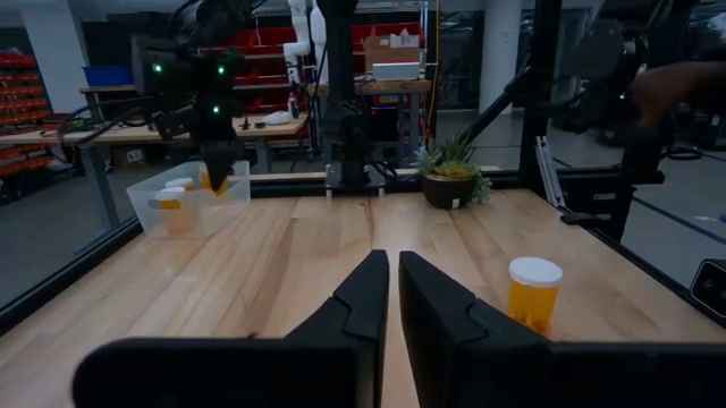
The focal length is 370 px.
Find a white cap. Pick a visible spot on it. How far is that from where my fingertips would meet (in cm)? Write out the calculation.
Where the fingertips would meet: pixel (400, 271), depth: about 11.0 cm
White cap: pixel (535, 272), depth: about 33.7 cm
Ahead = object depth - fingertip depth = 33.7 - 11.0 = 22.7 cm
Right of the fingertips: about 14.6 cm
Down from the fingertips: about 4.2 cm
Total distance = sqrt(ahead^2 + right^2 + down^2) = sqrt(22.7^2 + 14.6^2 + 4.2^2) = 27.3 cm
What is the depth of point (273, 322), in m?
0.386
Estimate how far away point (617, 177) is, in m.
0.759
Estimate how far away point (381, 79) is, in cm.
228.5
